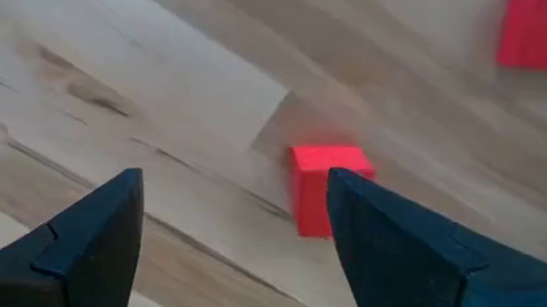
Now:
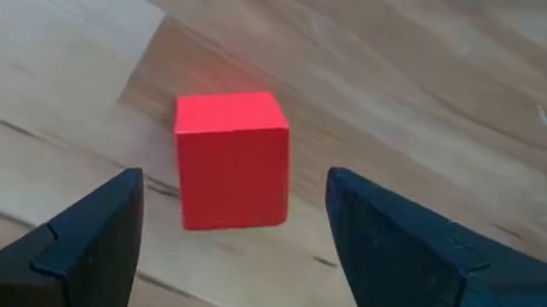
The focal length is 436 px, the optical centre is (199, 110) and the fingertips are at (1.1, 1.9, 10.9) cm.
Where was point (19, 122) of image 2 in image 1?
[181, 157]
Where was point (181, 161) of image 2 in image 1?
[293, 191]
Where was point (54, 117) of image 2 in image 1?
[204, 154]
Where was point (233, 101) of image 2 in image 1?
[334, 151]
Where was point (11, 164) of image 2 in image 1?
[172, 186]
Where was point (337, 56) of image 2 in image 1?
[406, 126]
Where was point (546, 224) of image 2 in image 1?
out of view
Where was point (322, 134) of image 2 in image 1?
[395, 179]
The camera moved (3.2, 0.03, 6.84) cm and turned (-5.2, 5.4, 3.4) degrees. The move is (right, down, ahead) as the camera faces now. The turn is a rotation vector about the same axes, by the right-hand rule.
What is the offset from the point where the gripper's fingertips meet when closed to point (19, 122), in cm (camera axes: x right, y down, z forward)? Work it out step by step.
Same point in image 1: (181, 157)
Lens distortion: small
Without the rotation = (181, 157) rotated by (5.2, -5.4, -3.4) degrees = (141, 120)
Shift in x = 141 − 19 = 122 px
Pixels from centre = 141 − 199 = -58 px
Depth = (focal length × move right − pixels from centre × move ahead) ÷ shift = (436 × 3.2 − (-58) × 6.84) ÷ 122 = (1395.2 − (-396.72)) ÷ 122 = 1791.92 ÷ 122 = 14.7 cm
Right of the camera = (x − centre x) × depth ÷ focal length = (19 − 199) × 14.7 ÷ 436 = -6.1 cm
Down from the camera = (y − centre y) × depth ÷ focal length = (122 − 110) × 14.7 ÷ 436 = 0.4 cm
From the fingertips = (right, down, depth) − fingertips = (-6.1, 0.4, 14.7) − (1.1, 1.9, 10.9) = (-7.2, -1.5, 3.8) cm
Between the fingers? no
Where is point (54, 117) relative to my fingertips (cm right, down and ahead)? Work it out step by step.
Same point in image 1: (204, 154)
Lens distortion: small
Without the rotation = (204, 154) rotated by (5.2, -5.4, -3.4) degrees = (164, 115)
Shift in x = 164 − 54 = 110 px
Pixels from centre = 164 − 199 = -35 px
Depth = (focal length × move right − pixels from centre × move ahead) ÷ shift = (436 × 3.2 − (-35) × 6.84) ÷ 110 = (1395.2 − (-239.4)) ÷ 110 = 1634.6 ÷ 110 = 14.9 cm
Right of the camera = (x − centre x) × depth ÷ focal length = (54 − 199) × 14.9 ÷ 436 = -5.0 cm
Down from the camera = (y − centre y) × depth ÷ focal length = (117 − 110) × 14.9 ÷ 436 = 0.2 cm
From the fingertips = (right, down, depth) − fingertips = (-5.0, 0.2, 14.9) − (1.1, 1.9, 10.9) = (-6.1, -1.7, 4.0) cm
Between the fingers? no
